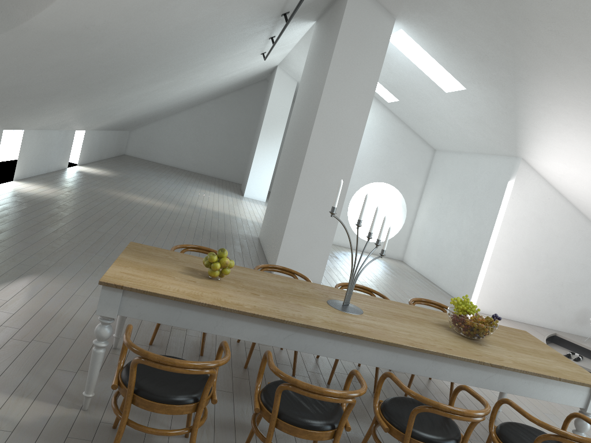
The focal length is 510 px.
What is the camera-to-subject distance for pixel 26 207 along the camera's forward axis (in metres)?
7.23

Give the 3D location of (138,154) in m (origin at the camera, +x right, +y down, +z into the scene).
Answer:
(-5.91, -1.95, 19.22)

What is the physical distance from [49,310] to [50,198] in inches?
183

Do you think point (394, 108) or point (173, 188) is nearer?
point (394, 108)

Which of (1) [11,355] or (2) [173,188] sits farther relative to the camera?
(2) [173,188]

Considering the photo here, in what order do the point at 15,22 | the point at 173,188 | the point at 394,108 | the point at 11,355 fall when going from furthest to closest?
the point at 173,188 → the point at 394,108 → the point at 15,22 → the point at 11,355

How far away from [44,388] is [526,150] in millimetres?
7150

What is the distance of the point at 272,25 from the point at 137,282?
5996 mm

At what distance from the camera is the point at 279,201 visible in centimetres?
829

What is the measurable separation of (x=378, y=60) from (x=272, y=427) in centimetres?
553

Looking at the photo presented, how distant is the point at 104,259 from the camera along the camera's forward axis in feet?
19.2

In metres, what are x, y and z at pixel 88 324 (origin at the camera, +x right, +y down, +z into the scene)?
(-1.66, 0.94, 4.08)

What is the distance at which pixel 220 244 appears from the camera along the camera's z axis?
8.26m

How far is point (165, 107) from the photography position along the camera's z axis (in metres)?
14.9

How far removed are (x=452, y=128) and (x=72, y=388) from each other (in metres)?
7.91

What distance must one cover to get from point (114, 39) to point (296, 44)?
716cm

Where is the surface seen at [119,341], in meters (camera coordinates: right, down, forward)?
(-1.35, 1.04, 3.94)

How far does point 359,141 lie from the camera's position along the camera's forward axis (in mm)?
7076

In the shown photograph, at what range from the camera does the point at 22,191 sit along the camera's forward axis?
818cm

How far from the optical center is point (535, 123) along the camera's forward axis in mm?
6758

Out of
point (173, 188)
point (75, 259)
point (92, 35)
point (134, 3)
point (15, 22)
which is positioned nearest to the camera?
point (15, 22)

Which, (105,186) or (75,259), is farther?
(105,186)

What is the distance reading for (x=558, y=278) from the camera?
8.58 m
